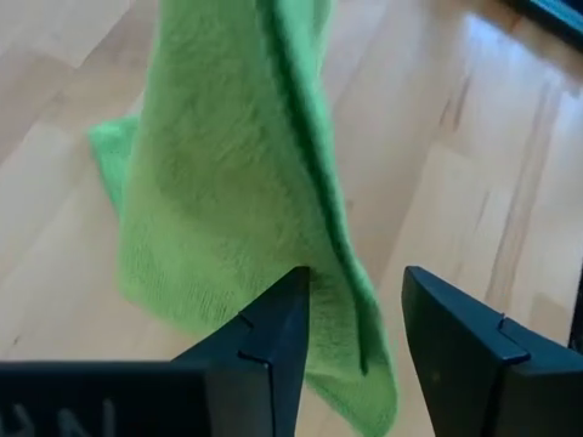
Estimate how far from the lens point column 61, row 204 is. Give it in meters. The camera is 0.284 meters from point column 61, row 204.
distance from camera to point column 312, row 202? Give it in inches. 4.4 inches or so.
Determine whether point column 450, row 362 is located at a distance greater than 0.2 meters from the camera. no
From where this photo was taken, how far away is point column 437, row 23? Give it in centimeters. I'd say 39.8 centimeters.
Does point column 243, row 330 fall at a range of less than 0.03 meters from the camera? no
